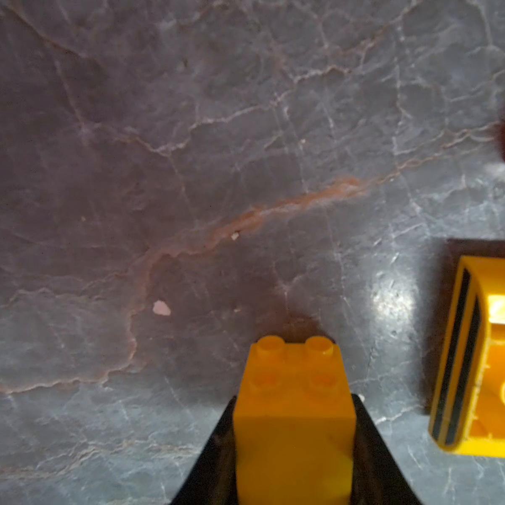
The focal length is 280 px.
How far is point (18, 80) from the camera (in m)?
0.087
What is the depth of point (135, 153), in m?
0.090
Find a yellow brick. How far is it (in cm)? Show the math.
Pixel: (294, 411)
Edges: (233, 420), (355, 420)
Span in the image = 355 - 233 = 122 px
Real span ≈ 3.2 cm
Depth = focal length · real span / span in the image = 280 · 3.2 / 122 = 7.3 cm
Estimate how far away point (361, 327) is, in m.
0.102
